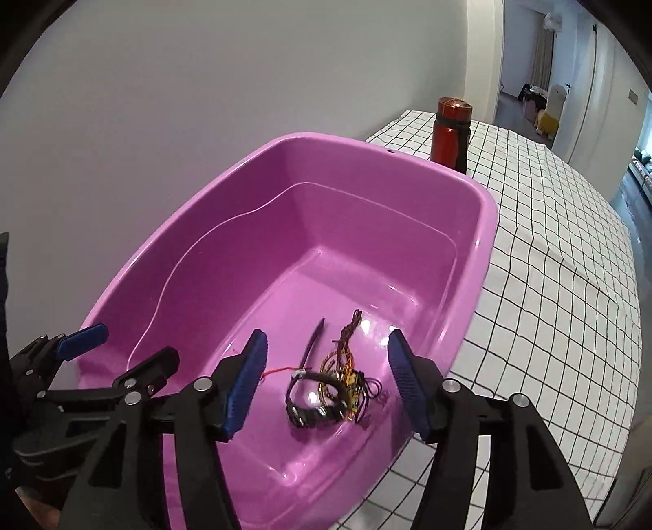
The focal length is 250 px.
- What's the distance from my viewpoint to the surface at x=397, y=462? Reply in plain English.
- That's 22.0 centimeters.
- What distance separates the surface at x=179, y=438 from the camera? Reply in plain English.
- It's roughly 5.1 centimeters from the lens.
- Depth comparison between the surface at x=276, y=314 and the surface at x=324, y=469: which is farther? Reply in plain English.
- The farther one is the surface at x=276, y=314.
- I need the depth offset of the surface at x=280, y=123 relative to the surface at x=391, y=327, please. Reply in plain English.
- Roughly 6.1 centimeters farther from the camera.
- Does the surface at x=205, y=111 sit beyond the 40 centimeters mark from the camera? (yes/no)
- no
